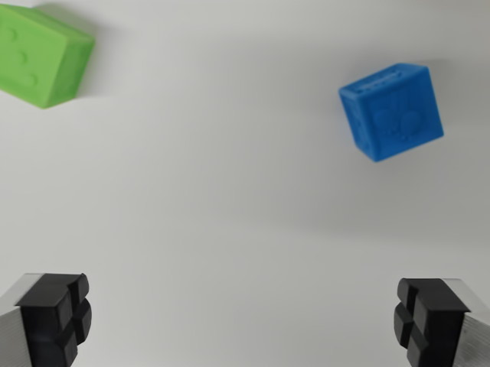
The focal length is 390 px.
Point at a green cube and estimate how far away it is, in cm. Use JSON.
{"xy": [44, 53], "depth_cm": 26.6}
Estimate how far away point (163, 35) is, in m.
0.311
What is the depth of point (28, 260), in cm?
36.9
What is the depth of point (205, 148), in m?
0.341
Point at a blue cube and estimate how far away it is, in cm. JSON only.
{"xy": [390, 106], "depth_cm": 28.7}
